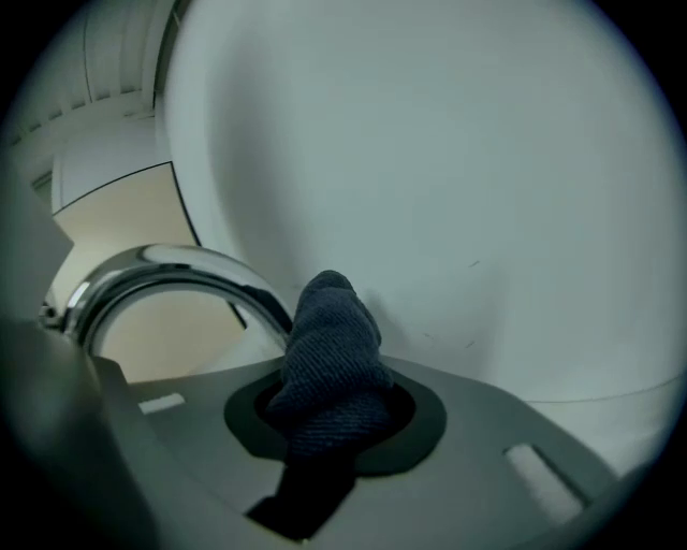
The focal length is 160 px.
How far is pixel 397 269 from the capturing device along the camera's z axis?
0.356 ft

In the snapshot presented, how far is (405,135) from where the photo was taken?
0.068 metres

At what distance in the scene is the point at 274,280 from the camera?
0.239 metres

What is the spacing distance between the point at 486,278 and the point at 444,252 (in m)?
0.029

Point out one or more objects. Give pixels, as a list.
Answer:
- cloth (329, 345)

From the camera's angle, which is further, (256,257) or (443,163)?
(256,257)

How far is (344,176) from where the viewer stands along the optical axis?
10.1cm

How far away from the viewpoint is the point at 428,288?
0.328 ft

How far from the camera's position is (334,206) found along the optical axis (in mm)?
117

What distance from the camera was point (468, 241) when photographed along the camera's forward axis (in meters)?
0.074

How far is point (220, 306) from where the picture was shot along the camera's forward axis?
0.676 m

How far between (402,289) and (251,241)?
8.97 inches

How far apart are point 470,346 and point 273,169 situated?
228 mm

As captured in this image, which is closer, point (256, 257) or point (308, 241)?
point (308, 241)

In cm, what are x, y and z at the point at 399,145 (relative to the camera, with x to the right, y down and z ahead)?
(3.1, -6.9, 7.2)

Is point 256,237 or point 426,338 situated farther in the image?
point 256,237

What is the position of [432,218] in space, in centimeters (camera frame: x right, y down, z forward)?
(5.0, -3.0, 8.1)
